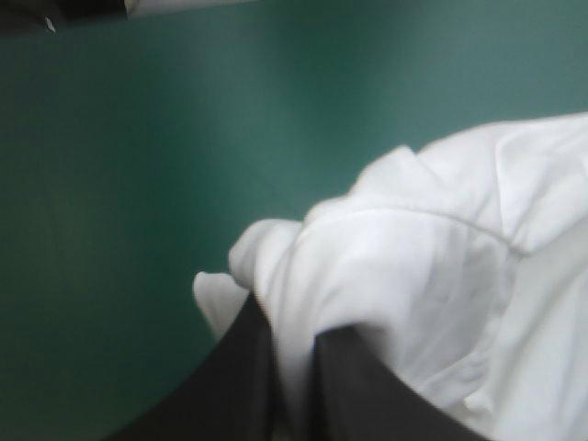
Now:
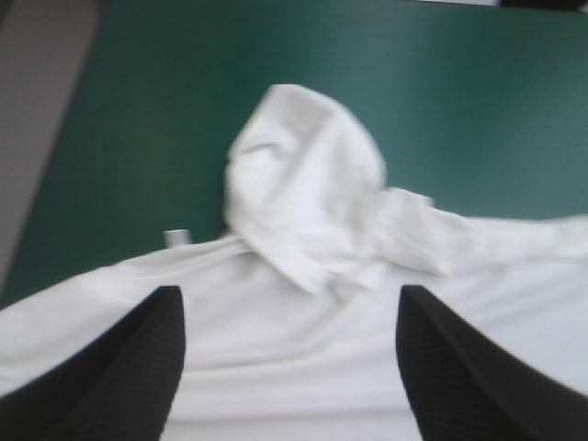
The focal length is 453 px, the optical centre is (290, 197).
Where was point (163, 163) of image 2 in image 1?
out of view
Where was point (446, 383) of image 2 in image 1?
on the gripper
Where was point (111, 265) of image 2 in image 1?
out of view
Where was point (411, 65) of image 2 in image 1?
[196, 77]
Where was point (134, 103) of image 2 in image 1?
out of view
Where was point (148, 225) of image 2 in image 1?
out of view
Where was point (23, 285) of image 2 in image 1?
out of view
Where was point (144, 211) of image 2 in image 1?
out of view
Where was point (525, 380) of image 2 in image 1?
on the gripper
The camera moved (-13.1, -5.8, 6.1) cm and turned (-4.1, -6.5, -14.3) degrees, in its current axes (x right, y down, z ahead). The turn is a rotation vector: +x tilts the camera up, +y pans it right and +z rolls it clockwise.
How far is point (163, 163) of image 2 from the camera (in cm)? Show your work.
Same point in image 1: out of view, so can't triangulate
Depth ≈ 42.7 cm
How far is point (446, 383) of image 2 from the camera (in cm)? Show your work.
Same point in image 1: it moves with the camera, so can't triangulate
Depth ≈ 8.8 cm
